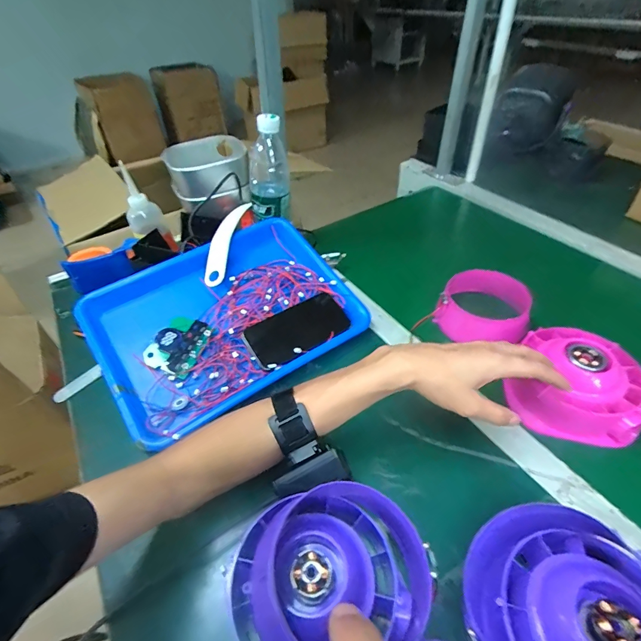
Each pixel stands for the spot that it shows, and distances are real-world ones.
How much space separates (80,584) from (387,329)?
1.477 ft

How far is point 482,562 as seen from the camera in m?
0.29

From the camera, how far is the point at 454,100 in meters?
0.79

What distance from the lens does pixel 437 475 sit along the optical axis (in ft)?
1.28

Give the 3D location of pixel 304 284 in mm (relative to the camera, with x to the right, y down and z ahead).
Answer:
(-25, -55, 570)

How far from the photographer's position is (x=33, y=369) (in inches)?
46.83

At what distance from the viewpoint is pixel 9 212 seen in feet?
7.35

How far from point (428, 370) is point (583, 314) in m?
0.69

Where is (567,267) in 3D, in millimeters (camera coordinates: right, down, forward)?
(556, -119, 841)

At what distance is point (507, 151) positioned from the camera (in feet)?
2.86

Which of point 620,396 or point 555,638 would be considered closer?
point 555,638

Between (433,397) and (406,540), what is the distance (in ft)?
0.41

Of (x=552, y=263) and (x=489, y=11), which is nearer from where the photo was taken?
(x=489, y=11)

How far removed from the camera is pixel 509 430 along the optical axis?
42.2 centimetres

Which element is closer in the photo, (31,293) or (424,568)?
(424,568)

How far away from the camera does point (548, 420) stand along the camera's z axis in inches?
16.70

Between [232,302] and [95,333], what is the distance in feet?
0.61

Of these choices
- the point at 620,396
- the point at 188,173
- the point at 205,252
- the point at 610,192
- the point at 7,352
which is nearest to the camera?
the point at 620,396

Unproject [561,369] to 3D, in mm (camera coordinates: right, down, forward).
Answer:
(277, 57, 430)

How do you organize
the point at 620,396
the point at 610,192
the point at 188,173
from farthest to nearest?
the point at 610,192
the point at 188,173
the point at 620,396

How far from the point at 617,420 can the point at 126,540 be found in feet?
1.58

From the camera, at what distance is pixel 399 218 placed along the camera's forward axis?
92.1cm

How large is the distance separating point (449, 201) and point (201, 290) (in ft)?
2.14
